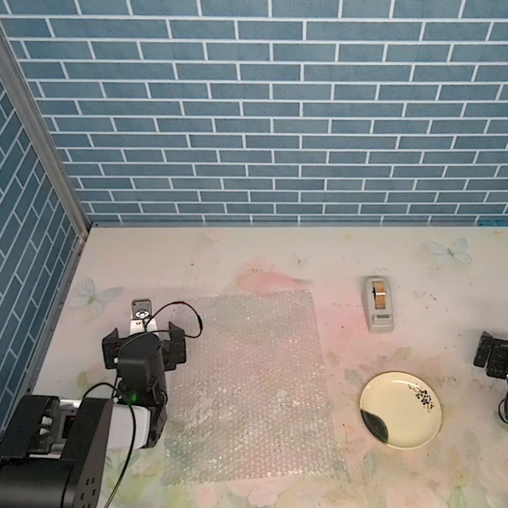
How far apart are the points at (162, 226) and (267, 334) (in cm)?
45.4
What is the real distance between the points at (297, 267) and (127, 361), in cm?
53.3
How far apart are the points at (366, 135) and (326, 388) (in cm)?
54.4
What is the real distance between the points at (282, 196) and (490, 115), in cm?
50.0
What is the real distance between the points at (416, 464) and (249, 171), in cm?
71.8
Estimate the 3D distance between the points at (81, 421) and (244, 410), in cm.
45.6
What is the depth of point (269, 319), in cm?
105.3
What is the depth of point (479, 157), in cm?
111.4
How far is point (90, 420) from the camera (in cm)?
49.2
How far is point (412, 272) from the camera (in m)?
1.147
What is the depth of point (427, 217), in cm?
127.0
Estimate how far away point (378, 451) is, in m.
0.876
